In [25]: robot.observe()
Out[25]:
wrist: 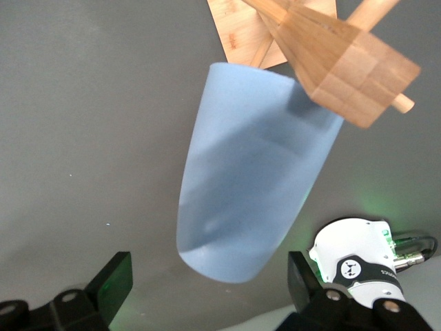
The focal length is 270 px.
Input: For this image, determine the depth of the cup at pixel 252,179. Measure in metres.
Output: 0.127 m
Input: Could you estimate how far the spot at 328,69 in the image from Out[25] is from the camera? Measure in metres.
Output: 0.088 m
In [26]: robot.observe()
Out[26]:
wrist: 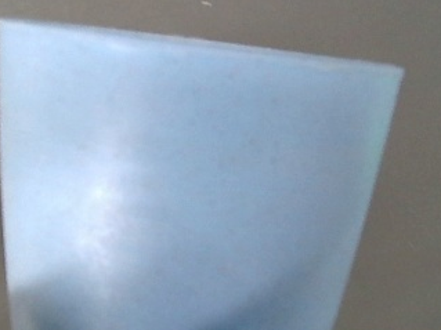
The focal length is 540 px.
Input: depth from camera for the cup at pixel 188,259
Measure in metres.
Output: 0.082 m
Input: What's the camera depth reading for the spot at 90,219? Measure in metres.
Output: 0.080 m
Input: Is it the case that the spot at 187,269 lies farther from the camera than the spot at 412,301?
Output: no
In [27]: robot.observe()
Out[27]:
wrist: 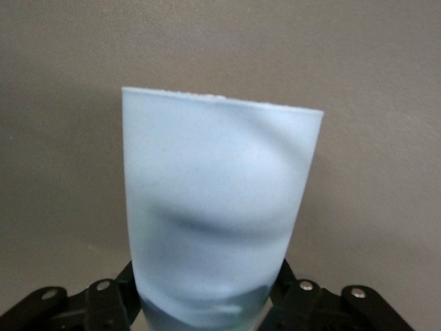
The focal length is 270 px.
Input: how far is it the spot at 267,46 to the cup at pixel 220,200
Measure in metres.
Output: 0.128 m
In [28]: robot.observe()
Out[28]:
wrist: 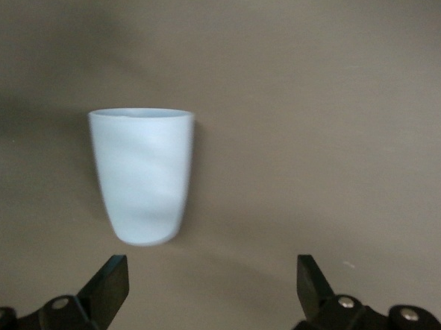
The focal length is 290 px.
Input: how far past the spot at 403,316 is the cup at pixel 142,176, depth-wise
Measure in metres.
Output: 0.110 m
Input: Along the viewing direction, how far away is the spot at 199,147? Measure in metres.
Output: 0.282 m
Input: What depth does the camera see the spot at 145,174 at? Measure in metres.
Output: 0.204 m
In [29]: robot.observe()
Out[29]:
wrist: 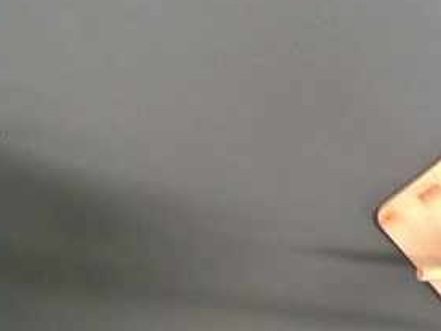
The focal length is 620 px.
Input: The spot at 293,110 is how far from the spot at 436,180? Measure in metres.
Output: 0.142 m
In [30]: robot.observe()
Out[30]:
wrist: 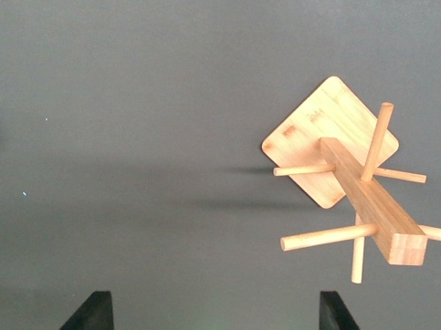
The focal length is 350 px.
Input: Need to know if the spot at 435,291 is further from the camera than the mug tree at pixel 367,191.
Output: yes
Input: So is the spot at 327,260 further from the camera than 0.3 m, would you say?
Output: yes
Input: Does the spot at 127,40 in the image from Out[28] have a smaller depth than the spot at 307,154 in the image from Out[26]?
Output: no
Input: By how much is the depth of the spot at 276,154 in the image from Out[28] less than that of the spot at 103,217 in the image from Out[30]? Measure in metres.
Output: 0.364 m
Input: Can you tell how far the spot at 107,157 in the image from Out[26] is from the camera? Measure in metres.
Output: 0.076 m
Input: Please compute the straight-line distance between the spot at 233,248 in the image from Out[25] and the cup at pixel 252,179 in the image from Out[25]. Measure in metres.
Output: 0.040 m
